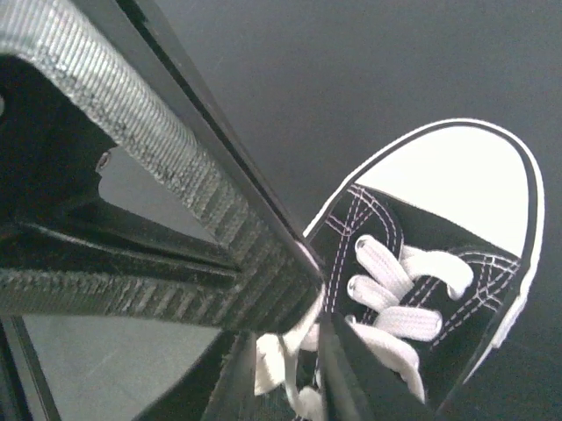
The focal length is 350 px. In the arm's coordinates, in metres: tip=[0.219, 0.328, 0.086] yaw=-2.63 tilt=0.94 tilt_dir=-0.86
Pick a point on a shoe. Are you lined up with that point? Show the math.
Shoe: pixel (426, 239)
Spot straight below the gripper: (287, 331)
Gap right in the image ~ 0.046 m
Gap up in the image ~ 0.036 m
Image right, in the arm's axes = (cos(yaw), sin(yaw)) = (cos(-2.63), sin(-2.63)) = (-0.872, -0.490)
Image up, in the arm's axes = (-sin(yaw), cos(yaw)) = (0.490, -0.872)
Move = gap right * image right + gap up * image up = 0.046 * (-0.872, -0.490) + 0.036 * (0.490, -0.872) = (-0.022, -0.054) m
New position = tip + move = (0.219, 0.328) + (-0.022, -0.054) = (0.197, 0.274) m
Distance to move = sqrt((-0.022)**2 + (-0.054)**2) = 0.058 m
Lined up (within 0.02 m)? 0.058 >= 0.02, so no
